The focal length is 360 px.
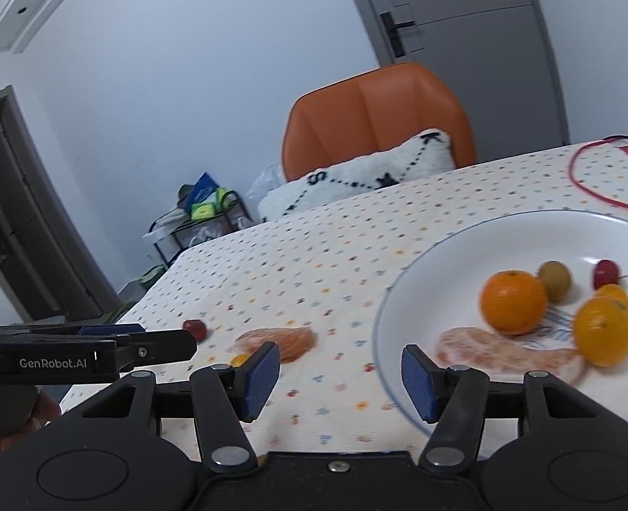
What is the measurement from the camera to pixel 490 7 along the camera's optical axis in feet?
4.34

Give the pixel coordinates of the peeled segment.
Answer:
(280,342)

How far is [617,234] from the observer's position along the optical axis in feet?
0.64

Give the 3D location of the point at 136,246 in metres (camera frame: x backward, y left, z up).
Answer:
(-2.597, 1.380, 0.073)

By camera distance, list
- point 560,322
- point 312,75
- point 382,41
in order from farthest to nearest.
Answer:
point 312,75 → point 382,41 → point 560,322

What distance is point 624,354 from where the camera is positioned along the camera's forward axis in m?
0.13

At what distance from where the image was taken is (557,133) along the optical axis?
1559mm

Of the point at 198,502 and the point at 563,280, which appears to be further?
the point at 563,280

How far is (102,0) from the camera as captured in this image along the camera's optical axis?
1.63 m

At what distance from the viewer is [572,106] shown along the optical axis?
4.439 feet

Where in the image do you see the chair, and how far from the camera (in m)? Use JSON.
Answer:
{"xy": [378, 111], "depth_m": 0.905}

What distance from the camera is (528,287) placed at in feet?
0.62

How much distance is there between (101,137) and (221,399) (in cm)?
268.3

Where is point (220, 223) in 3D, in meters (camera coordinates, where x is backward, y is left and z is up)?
(-2.113, 0.554, 0.192)

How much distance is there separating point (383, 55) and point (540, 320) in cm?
175.5

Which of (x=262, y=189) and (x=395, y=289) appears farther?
(x=262, y=189)

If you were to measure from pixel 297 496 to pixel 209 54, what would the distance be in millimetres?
2145

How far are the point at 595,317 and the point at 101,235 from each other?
10.190 feet

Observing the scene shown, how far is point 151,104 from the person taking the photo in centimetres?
197.6
